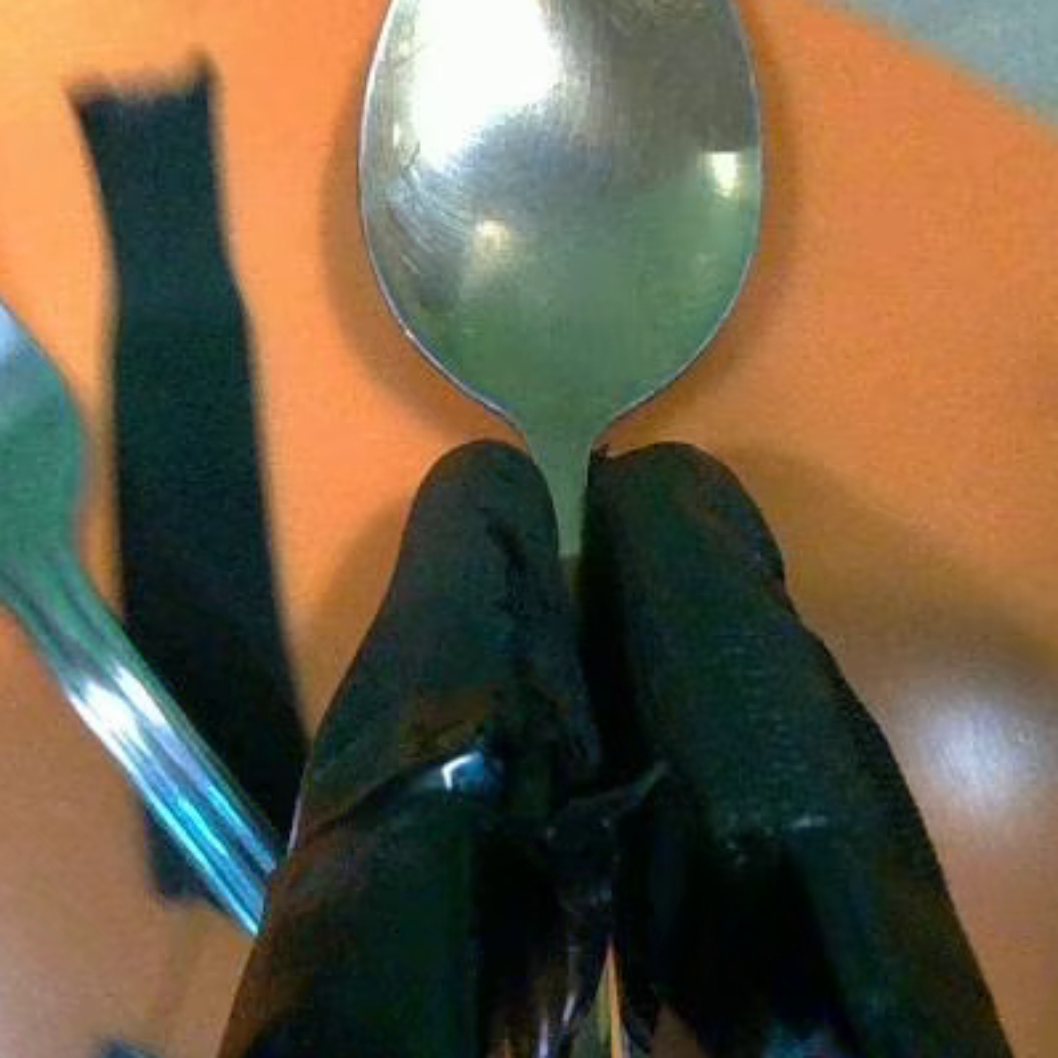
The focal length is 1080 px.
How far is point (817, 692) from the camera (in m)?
0.066
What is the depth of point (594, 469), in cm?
10.7
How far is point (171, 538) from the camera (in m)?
0.109
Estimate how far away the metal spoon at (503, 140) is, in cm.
11.4
